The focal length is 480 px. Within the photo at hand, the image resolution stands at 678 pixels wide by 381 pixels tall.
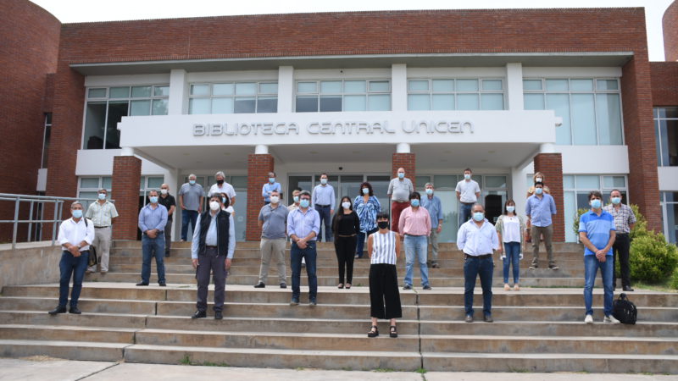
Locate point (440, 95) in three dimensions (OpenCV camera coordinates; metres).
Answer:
(3.77, -3.55, 17.73)

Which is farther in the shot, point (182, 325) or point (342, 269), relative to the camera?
point (342, 269)

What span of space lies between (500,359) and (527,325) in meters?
1.03

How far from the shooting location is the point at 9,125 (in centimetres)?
1931

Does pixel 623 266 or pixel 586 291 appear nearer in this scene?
pixel 586 291

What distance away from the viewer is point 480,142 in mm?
13977

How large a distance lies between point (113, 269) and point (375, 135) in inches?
315

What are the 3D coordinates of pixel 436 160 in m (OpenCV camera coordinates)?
(3.45, -1.06, 16.80)

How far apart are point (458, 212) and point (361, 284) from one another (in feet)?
29.3

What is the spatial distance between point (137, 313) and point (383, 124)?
9.04 metres

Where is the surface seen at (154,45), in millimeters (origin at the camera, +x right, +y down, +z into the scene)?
(-7001, -5520, 18109)

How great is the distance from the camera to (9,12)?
64.3 feet

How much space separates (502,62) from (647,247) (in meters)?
9.69

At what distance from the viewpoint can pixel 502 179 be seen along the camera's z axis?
17.7 meters

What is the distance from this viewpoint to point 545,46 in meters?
16.9

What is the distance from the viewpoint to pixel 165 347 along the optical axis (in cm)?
662

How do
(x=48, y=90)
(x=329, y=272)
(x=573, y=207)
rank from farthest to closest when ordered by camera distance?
(x=48, y=90)
(x=573, y=207)
(x=329, y=272)

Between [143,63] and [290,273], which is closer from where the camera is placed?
[290,273]

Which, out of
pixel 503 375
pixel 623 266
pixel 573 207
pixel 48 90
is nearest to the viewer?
pixel 503 375

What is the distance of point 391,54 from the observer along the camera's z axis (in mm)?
17047

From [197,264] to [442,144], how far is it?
9.23 m

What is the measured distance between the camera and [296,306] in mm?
7383

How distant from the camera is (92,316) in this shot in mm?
7312
